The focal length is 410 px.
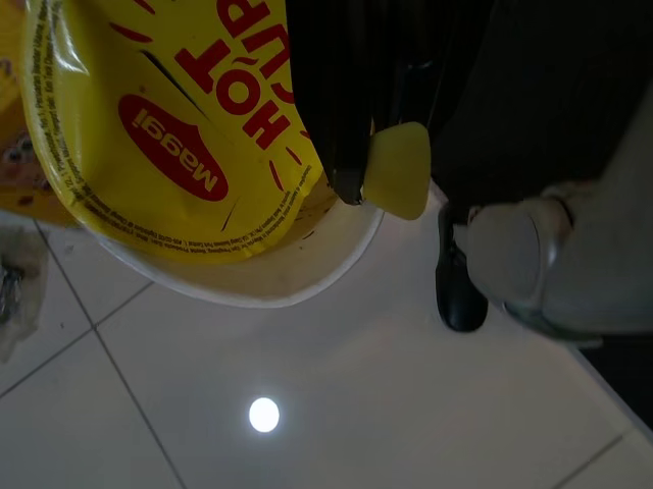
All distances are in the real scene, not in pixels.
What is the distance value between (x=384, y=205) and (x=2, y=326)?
2.541ft

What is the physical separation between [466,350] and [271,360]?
0.288 meters

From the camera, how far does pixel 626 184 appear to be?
0.174 meters

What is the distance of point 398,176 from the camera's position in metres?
0.081

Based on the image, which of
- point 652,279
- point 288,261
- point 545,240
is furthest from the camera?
point 545,240

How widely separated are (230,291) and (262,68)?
0.071 metres

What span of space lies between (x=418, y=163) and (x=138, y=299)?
0.658 metres

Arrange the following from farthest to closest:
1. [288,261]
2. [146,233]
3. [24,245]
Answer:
[24,245], [288,261], [146,233]

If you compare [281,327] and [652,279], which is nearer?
[652,279]

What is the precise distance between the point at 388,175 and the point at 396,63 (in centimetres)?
2.2

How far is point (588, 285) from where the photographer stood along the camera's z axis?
0.216 m

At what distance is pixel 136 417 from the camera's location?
0.609m

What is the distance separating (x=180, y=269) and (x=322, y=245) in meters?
0.048

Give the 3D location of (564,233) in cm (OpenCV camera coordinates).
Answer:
(14.2, -1.1, 24.0)

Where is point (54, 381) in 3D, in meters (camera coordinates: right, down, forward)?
(-0.426, 0.204, 0.627)

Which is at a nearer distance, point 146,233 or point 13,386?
point 146,233

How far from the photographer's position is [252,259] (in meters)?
0.142

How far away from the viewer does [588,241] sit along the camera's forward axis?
0.208m

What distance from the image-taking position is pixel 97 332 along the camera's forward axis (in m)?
0.639

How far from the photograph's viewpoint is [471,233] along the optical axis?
1.243ft

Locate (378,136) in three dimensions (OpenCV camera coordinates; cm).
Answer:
(1.0, -2.2, 7.7)

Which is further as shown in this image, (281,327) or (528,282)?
(281,327)

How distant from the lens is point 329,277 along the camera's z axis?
0.436ft
